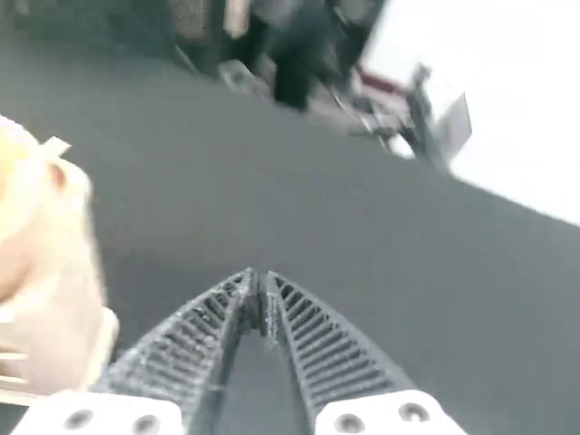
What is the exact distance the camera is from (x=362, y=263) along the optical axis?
37.6 centimetres

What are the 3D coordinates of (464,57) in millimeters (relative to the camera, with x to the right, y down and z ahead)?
(505, -432, 1162)

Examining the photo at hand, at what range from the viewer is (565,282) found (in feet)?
1.399

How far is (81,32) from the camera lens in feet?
1.499

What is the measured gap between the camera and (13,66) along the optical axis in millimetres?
407

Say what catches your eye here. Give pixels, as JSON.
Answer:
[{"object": "basket", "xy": [54, 300]}]

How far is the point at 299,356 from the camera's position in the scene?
0.306 feet

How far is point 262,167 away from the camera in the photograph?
0.409 meters

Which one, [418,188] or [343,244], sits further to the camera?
[418,188]

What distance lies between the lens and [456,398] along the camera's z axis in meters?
0.329

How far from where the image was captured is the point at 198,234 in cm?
35.1

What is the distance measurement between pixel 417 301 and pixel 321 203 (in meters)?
0.126

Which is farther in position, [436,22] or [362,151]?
[436,22]

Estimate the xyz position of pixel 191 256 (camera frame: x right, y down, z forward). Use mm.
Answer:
(-76, 38, 338)

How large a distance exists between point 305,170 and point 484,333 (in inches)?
8.77

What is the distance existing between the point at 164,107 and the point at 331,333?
37.6 centimetres

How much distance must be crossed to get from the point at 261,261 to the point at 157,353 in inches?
10.25

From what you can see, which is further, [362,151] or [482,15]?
[482,15]
